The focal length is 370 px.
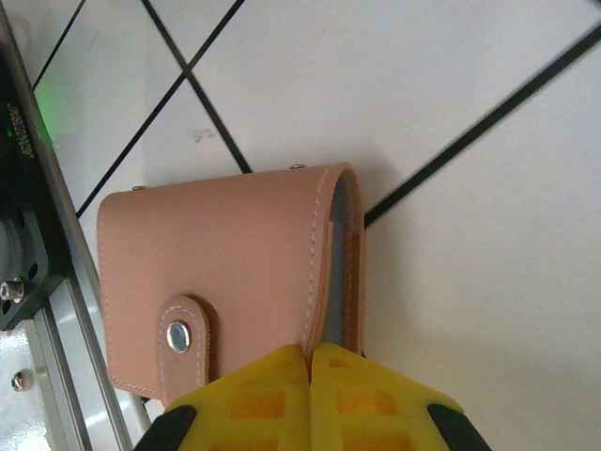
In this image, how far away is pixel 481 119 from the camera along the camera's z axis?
95 millimetres

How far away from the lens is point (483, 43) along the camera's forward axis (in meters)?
0.096

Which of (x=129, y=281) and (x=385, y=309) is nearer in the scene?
(x=385, y=309)

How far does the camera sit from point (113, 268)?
0.443 ft

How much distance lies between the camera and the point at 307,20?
0.125 m

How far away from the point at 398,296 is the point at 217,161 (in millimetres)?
84

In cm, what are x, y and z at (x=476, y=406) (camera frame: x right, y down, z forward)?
(4.3, 4.3, 9.0)

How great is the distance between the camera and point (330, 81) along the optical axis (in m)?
0.119

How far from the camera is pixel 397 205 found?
10.5 cm

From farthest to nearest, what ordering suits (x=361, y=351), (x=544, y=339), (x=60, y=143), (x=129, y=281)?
(x=60, y=143) > (x=129, y=281) > (x=361, y=351) > (x=544, y=339)

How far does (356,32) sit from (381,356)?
0.098 meters

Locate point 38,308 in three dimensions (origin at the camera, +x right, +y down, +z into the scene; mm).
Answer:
(-144, 44, 203)

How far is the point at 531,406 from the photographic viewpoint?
0.275 ft

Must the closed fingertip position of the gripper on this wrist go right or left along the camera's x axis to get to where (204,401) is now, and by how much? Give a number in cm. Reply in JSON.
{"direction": "left", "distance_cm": 1.9}

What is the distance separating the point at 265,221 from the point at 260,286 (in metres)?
0.017

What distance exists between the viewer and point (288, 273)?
0.095 meters

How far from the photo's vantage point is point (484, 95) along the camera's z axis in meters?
0.095

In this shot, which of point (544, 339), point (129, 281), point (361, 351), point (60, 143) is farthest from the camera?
point (60, 143)

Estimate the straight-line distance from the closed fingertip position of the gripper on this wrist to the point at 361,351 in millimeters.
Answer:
20

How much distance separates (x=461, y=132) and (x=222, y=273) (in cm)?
7.6

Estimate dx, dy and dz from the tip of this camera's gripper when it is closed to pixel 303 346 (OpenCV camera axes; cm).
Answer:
(-0.1, -0.6, -0.4)

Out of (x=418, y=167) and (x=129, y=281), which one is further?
(x=129, y=281)

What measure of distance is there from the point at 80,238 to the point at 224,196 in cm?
12.3

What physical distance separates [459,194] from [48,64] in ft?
0.804

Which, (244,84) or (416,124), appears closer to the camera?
(416,124)

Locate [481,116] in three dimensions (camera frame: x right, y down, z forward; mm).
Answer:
(47, -29, 95)

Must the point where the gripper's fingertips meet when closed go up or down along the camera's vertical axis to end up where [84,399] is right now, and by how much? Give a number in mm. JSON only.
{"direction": "down", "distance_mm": 46}
